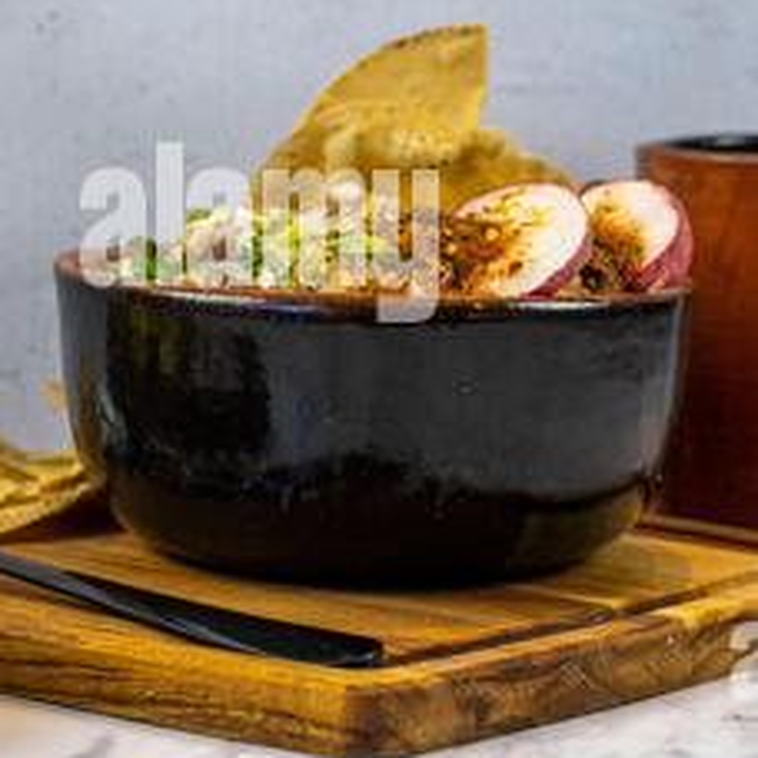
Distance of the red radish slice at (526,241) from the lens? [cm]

96.2cm.

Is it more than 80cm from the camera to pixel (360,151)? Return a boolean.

true

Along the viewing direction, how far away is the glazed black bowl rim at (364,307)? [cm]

Depth: 91.9cm.

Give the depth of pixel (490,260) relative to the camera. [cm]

96.0cm from the camera.

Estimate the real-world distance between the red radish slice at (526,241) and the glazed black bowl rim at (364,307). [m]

0.059m or so.

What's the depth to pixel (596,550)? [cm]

Maybe 96.2cm.

